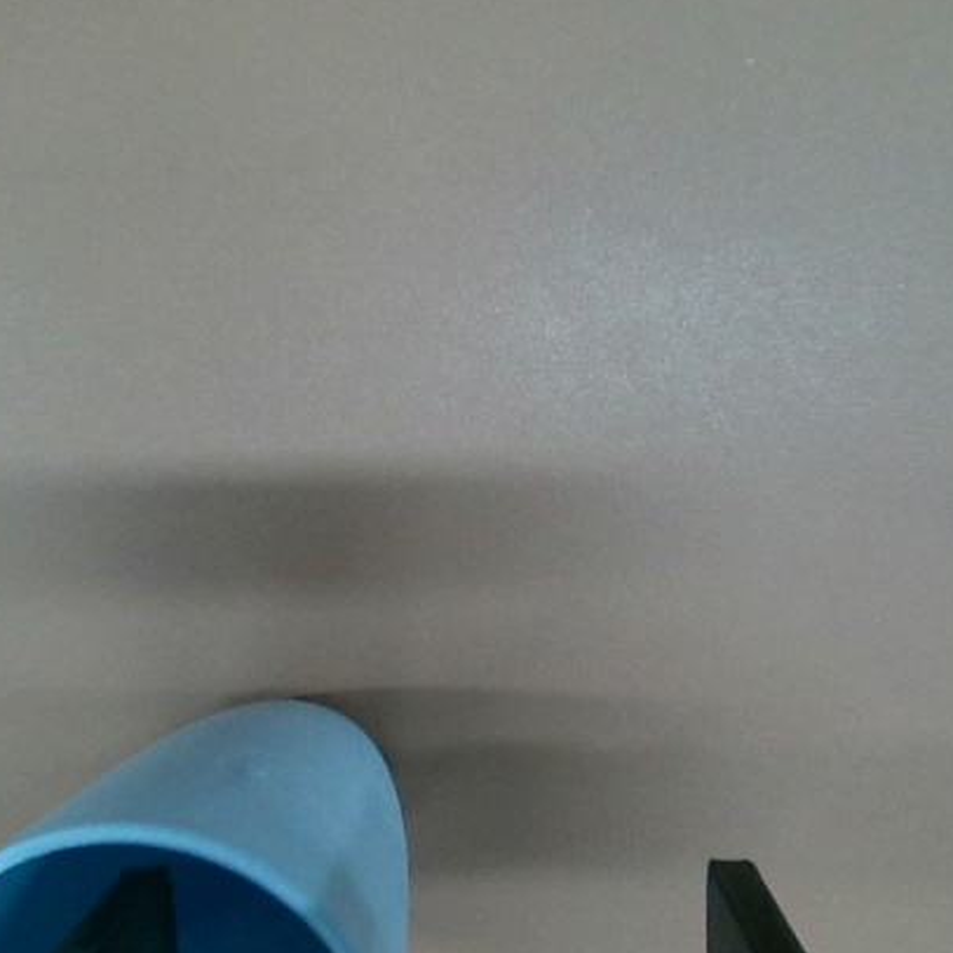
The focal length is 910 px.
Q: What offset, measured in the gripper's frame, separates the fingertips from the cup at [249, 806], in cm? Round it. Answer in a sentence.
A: The end effector reaches the cup at [249, 806] with its fingertips after moving 3 cm to the left, 2 cm up and 1 cm back.
